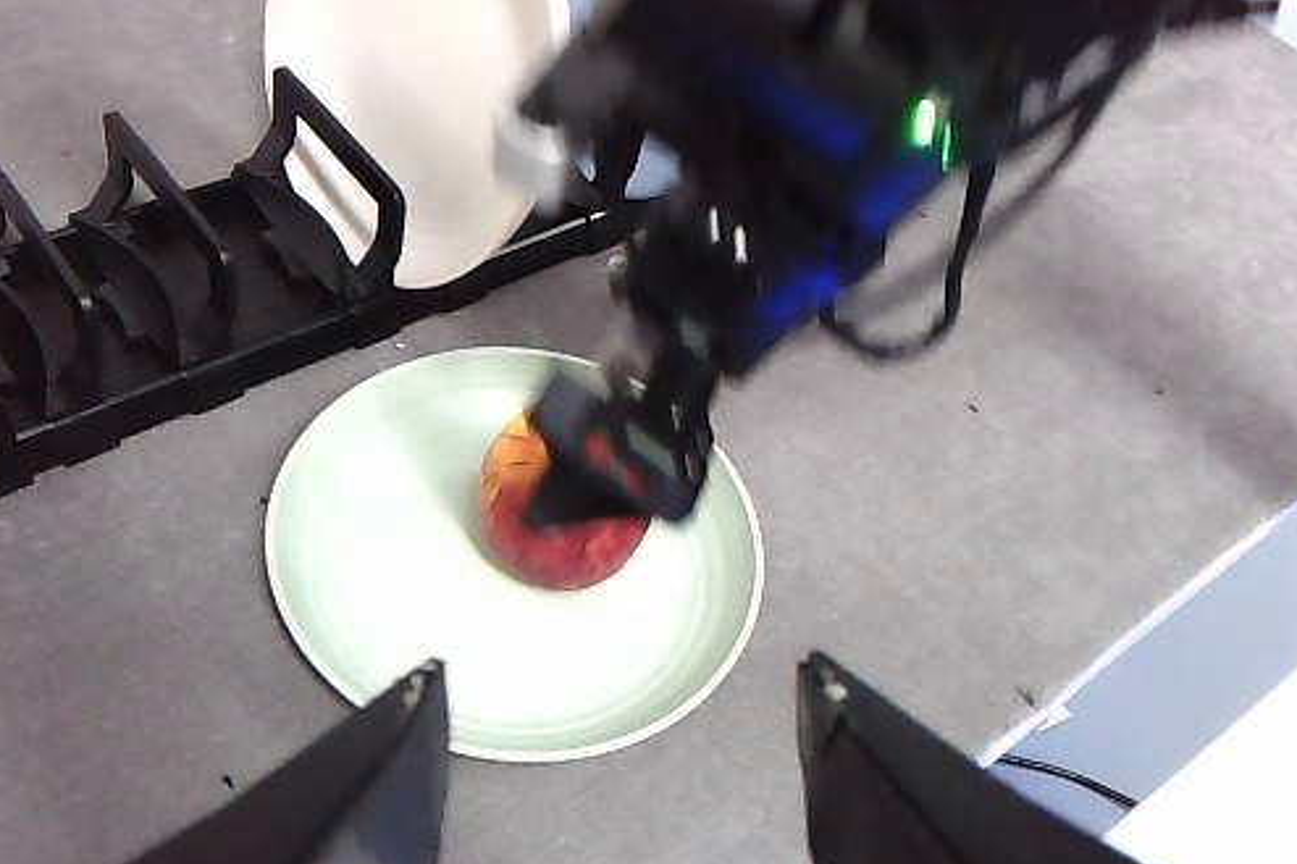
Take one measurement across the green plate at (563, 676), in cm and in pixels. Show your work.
Real span ≈ 19.9 cm
Opposite edges: (310, 426), (709, 693)
Span in pixels = √((709 - 310)² + (693 - 426)²) = 480 px
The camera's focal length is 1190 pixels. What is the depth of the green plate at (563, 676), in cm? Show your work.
Depth = focal length · real span / span in pixels = 1190 · 19.9 / 480 = 49.3 cm
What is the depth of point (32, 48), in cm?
65.5
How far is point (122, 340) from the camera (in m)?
0.524
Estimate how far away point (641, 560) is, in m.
0.510
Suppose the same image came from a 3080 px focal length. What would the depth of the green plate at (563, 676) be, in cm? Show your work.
Depth = focal length · real span / span in pixels = 3080 · 19.9 / 480 = 127.7 cm
